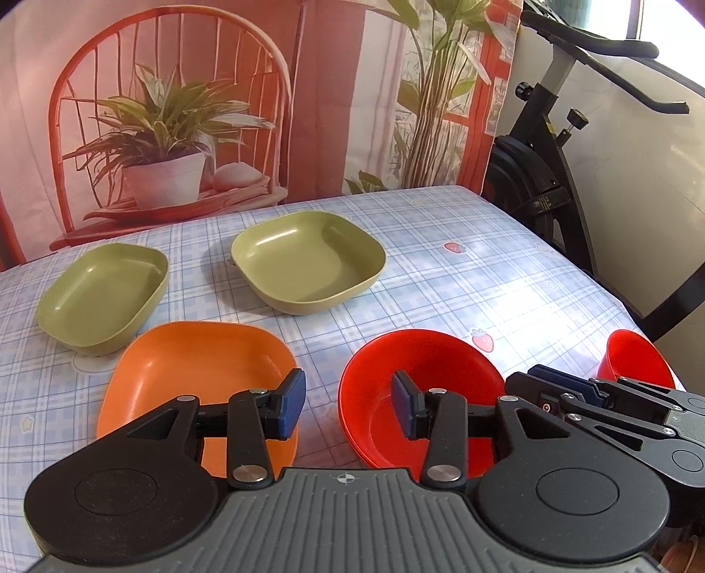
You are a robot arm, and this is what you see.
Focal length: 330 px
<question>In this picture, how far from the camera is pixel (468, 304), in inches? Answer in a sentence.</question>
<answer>The distance between the lens and pixel (468, 304) is 13.6 in.</answer>
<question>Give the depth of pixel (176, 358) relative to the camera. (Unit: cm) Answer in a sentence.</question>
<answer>Pixel (176, 358) is at a depth of 24.2 cm.</answer>
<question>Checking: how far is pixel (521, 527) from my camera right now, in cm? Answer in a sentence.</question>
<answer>From the viewpoint of this photo, pixel (521, 527) is 4.0 cm away.</answer>
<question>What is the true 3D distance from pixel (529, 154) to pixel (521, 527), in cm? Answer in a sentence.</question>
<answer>As the crow flies, pixel (529, 154) to pixel (521, 527) is 89.3 cm.</answer>
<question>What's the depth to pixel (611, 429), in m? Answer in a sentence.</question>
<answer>In camera coordinates, pixel (611, 429) has a depth of 0.103 m.</answer>
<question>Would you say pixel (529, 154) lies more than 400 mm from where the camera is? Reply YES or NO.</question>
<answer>YES</answer>
